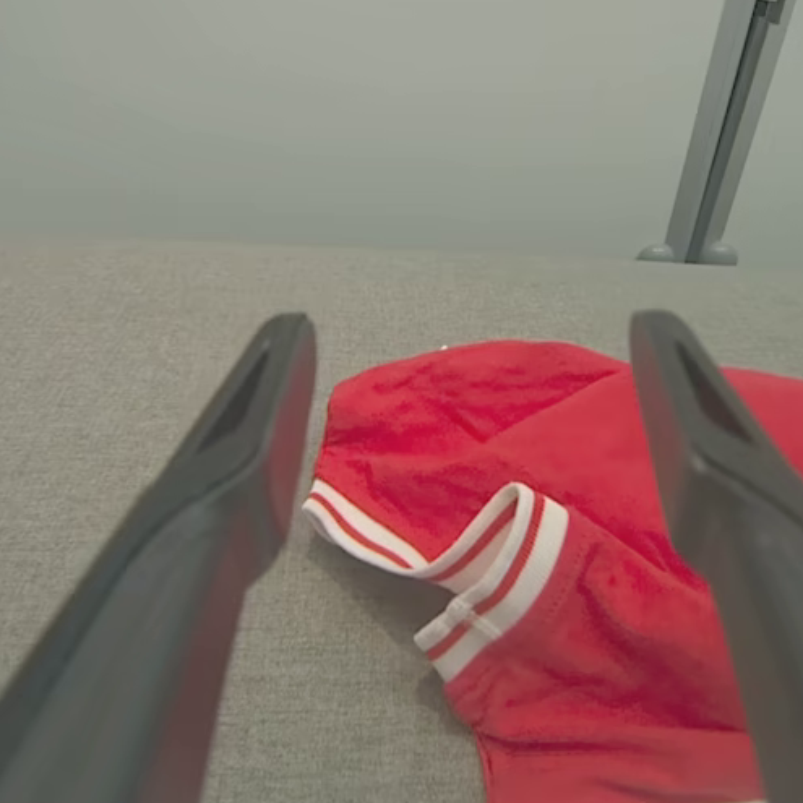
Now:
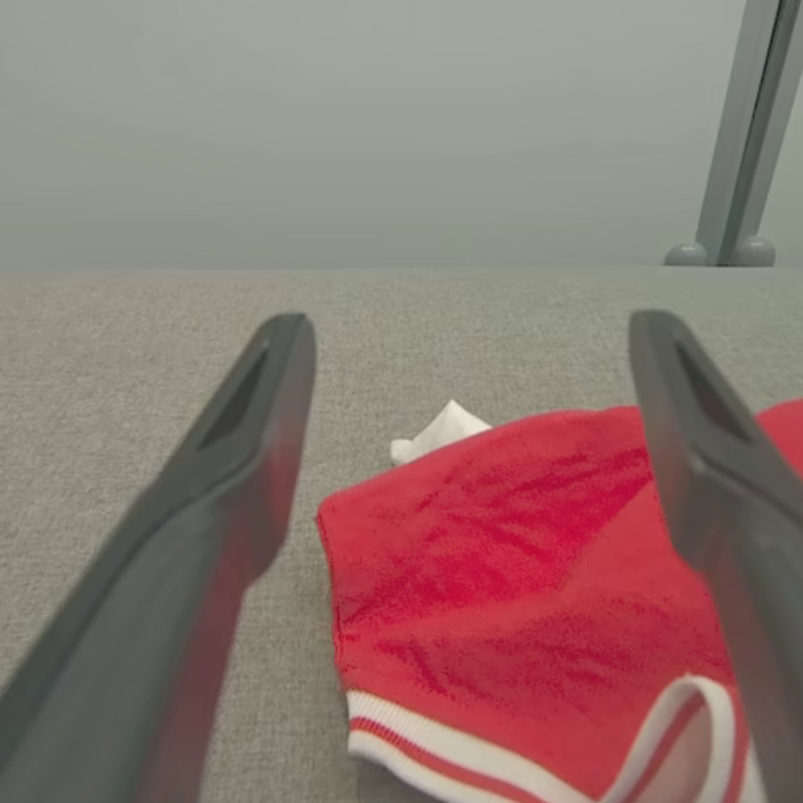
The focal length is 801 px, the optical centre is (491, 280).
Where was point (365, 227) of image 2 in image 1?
[363, 216]
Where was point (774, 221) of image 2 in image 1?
[736, 225]
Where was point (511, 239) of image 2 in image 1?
[497, 233]
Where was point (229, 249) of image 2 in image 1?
[237, 229]
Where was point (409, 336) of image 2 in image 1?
[405, 304]
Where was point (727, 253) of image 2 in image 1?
[694, 254]
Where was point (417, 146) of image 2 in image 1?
[415, 144]
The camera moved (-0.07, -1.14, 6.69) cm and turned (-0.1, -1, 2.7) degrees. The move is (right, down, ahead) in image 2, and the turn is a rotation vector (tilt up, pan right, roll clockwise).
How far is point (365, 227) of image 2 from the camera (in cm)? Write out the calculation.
Same point in image 1: (363, 216)
Lens distortion: small
With the camera's turn undone = (363, 216) rotated by (0.1, 1, -2.7) degrees = (374, 221)
Disparity in x = 374 - 365 = 9 px, too small to triangulate
Estimated depth ~ 71.9 cm
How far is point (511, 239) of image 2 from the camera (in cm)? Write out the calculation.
Same point in image 1: (497, 233)
Lens distortion: small
With the camera's turn undone = (497, 233) rotated by (0.1, 1, -2.7) degrees = (509, 231)
Disparity in y = 231 - 239 = -8 px, too small to triangulate
Estimated depth ~ 74.1 cm
